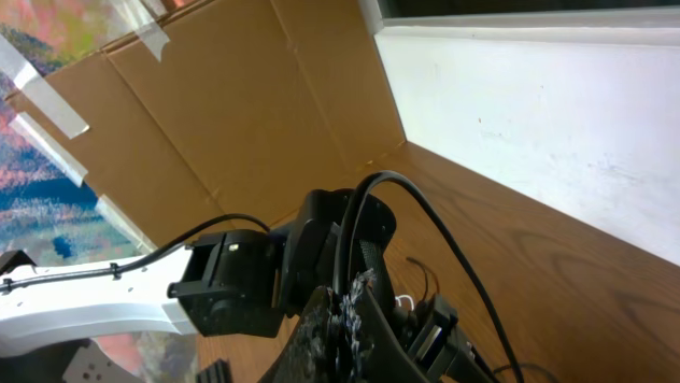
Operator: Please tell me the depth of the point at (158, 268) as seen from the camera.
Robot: Roughly 26.9 cm
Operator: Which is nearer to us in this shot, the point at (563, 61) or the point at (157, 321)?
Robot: The point at (157, 321)
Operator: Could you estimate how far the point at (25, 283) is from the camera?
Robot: Roughly 26.5 cm
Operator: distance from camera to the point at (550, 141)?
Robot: Roughly 63.2 cm
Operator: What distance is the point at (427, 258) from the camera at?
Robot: Roughly 74.5 cm
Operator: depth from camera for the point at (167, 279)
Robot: Roughly 25.9 cm
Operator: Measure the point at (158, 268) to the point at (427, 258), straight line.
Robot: Roughly 58.4 cm
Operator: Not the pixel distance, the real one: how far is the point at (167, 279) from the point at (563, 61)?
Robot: Roughly 59.8 cm
